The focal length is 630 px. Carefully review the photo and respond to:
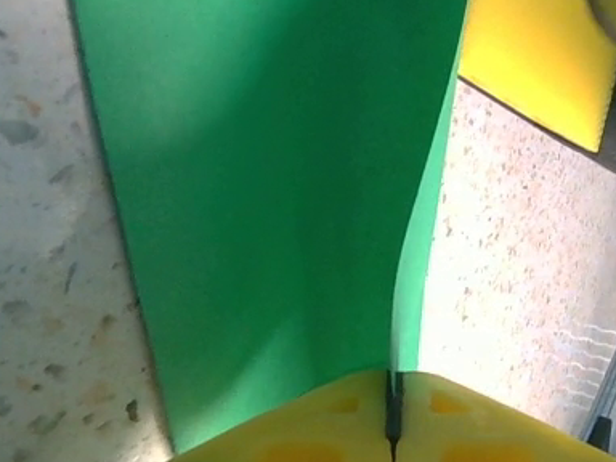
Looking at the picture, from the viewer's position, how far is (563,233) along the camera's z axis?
11.09 inches

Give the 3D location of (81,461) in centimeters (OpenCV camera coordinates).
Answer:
(-2.9, 2.9, 8.7)

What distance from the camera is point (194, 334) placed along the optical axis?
0.10m

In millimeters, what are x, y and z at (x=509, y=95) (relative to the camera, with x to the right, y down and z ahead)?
(43, -29, 128)

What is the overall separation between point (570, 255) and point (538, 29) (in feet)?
0.68

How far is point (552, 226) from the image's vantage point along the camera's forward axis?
263 mm

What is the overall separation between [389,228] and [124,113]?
6.5cm

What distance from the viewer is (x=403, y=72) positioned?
12.4 centimetres

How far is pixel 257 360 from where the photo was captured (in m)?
0.11

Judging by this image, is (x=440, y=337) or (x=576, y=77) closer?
(x=576, y=77)

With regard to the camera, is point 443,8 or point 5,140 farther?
point 443,8

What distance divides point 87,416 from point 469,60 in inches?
3.71

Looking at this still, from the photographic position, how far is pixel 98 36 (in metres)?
0.07

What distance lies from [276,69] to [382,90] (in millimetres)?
30

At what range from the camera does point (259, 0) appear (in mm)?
92

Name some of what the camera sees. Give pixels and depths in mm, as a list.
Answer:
- raised paper (259, 114): 97 mm

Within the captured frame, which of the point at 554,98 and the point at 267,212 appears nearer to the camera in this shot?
the point at 267,212

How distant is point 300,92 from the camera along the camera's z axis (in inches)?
4.08
